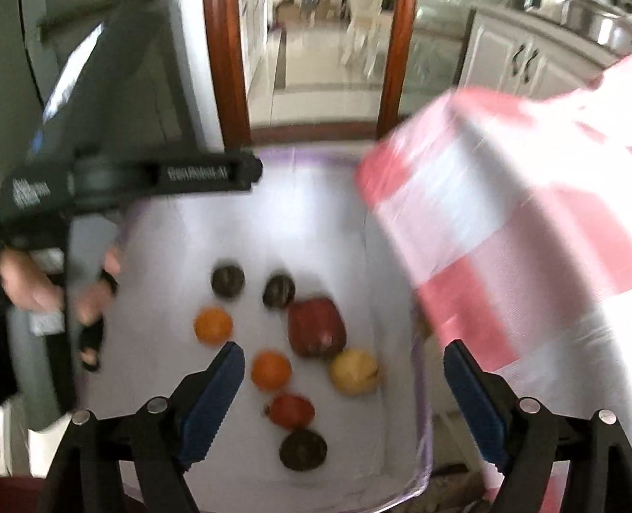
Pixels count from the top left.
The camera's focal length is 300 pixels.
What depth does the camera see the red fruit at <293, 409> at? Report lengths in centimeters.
Approximately 23.7 cm.
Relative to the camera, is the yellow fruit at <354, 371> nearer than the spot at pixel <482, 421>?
No
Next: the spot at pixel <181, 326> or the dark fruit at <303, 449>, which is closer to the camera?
Looks like the dark fruit at <303, 449>.
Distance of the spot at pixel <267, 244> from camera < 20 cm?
No
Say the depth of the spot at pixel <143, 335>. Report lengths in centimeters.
Estimated at 25.8 cm.
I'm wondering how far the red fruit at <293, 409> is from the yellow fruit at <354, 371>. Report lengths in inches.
Roughly 2.6 in in a straight line.
